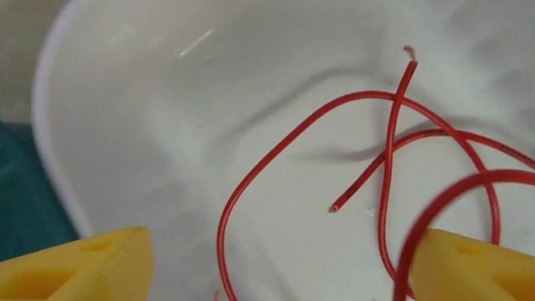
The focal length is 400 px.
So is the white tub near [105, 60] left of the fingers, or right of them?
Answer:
Left.
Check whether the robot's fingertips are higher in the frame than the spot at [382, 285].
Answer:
Yes.
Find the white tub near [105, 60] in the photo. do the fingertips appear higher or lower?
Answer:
Lower.
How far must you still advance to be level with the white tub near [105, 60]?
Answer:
About 7.1cm.
